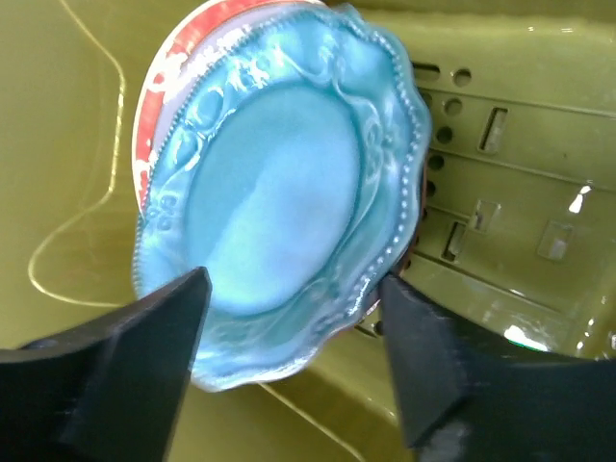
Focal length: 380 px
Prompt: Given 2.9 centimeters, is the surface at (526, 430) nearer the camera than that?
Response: nope

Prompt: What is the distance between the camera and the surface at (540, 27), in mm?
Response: roughly 180 millimeters

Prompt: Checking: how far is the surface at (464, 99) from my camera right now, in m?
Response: roughly 0.207 meters

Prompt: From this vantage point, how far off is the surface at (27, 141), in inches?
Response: roughly 10.5 inches

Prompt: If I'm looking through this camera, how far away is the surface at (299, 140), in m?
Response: roughly 0.170 meters

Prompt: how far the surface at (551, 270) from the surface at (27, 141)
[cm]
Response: roughly 34.5 centimeters

